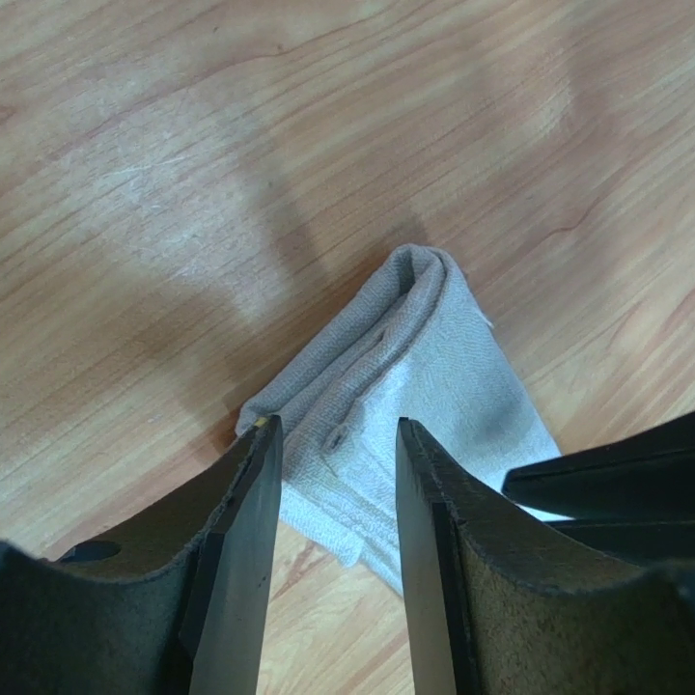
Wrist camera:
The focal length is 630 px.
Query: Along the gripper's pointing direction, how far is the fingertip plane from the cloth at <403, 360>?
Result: About 30 mm along the axis.
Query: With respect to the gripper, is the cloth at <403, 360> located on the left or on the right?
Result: Looks like right.
